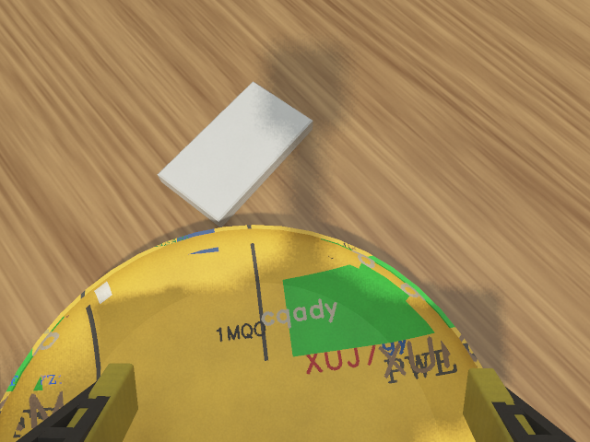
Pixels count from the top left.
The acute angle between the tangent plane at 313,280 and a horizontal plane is 31 degrees.
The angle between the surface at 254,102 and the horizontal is 0 degrees.
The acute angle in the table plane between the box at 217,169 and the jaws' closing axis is 52 degrees.
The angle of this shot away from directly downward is 23 degrees.
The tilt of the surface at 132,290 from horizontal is 40 degrees.
